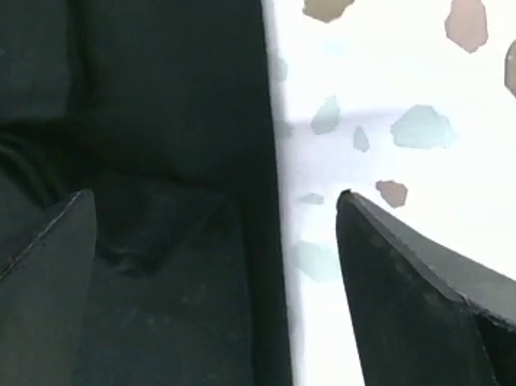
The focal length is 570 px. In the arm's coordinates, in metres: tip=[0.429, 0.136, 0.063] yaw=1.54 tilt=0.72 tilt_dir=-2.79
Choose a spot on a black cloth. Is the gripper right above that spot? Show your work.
Black cloth: pixel (2, 12)
Spot straight below the gripper: (262, 158)
Offset right in the image: about -0.092 m
Offset up in the image: about 0.050 m
Image right, in the arm's axes = (cos(yaw), sin(yaw)) = (cos(1.54), sin(1.54)) = (0.031, 1.000)
Image up, in the arm's axes = (-sin(yaw), cos(yaw)) = (-1.000, 0.031)
Move = offset right * image right + offset up * image up = -0.092 * (0.031, 1.000) + 0.050 * (-1.000, 0.031) = (-0.053, -0.090) m
Goal = tip + move = (0.429, 0.136) + (-0.053, -0.090) = (0.376, 0.046) m
Length of the move = sqrt((-0.053)^2 + (-0.090)^2) = 0.104 m
Lined up (within 0.02 m)? 0.104 >= 0.02, so no
